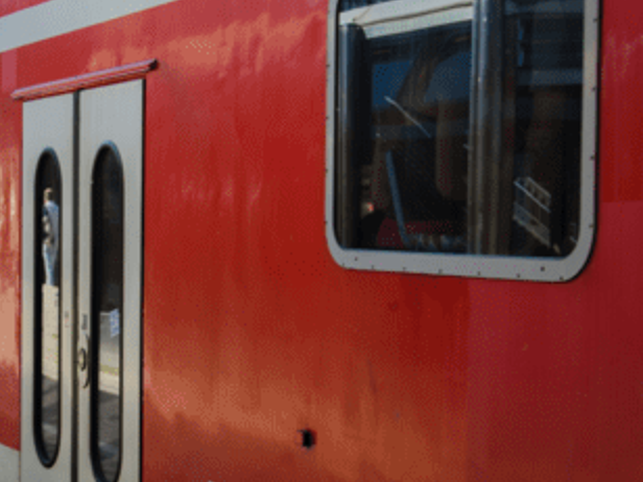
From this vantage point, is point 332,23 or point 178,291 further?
point 178,291

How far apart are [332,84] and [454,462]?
114 centimetres

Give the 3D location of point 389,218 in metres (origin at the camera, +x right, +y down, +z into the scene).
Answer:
(0.18, -0.06, 3.30)

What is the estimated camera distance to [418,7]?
320 centimetres

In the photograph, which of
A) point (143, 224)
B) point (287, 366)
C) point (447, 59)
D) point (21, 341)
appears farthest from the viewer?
point (21, 341)

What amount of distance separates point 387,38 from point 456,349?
2.89 feet

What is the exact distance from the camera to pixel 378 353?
3297 mm

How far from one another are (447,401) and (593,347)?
1.60ft

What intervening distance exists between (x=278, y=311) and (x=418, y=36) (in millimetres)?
1004

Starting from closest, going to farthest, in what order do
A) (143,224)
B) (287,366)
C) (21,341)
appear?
(287,366)
(143,224)
(21,341)

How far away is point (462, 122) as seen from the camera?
120 inches

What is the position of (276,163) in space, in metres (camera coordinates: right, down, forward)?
(-0.14, -0.24, 3.72)

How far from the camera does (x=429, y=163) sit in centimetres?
317

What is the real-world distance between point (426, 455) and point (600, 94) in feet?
3.39

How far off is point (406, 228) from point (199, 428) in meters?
1.29

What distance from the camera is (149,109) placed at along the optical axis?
446 cm

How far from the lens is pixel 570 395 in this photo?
278 cm

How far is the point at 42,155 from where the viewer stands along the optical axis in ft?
17.1

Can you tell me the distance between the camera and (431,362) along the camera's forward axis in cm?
314

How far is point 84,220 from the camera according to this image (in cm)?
489

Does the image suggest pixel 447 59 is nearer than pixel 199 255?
Yes

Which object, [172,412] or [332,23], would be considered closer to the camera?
[332,23]

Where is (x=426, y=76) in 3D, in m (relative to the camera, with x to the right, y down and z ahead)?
(0.27, -0.43, 3.15)
